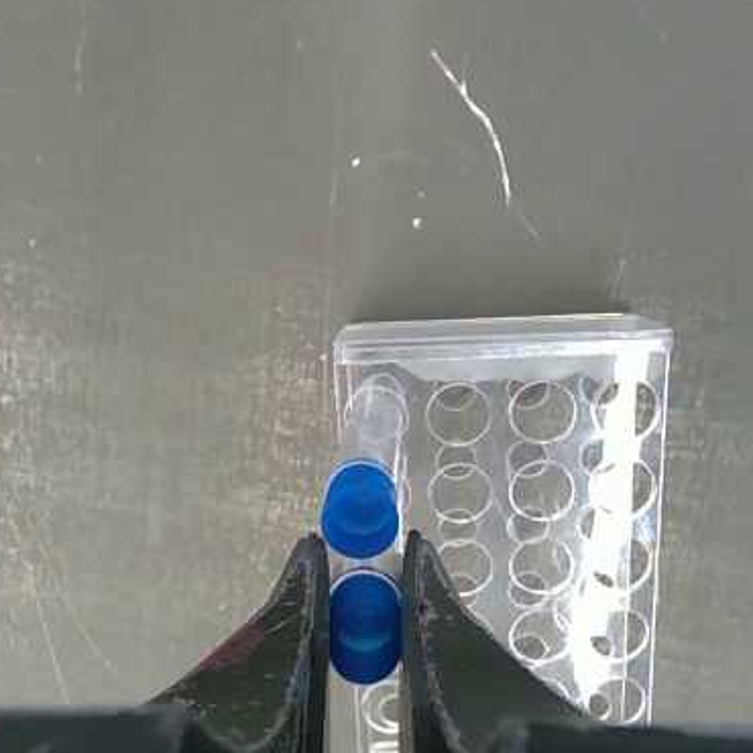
**Question:** Width of the blue cap located at column 361, row 505 please.
A: 0.012 m B: 0.024 m
**Answer:** A

**Question:** Checking: how far is the blue cap located at column 361, row 505 from my camera right now?
A: 0.068 m B: 0.036 m C: 0.128 m
**Answer:** C

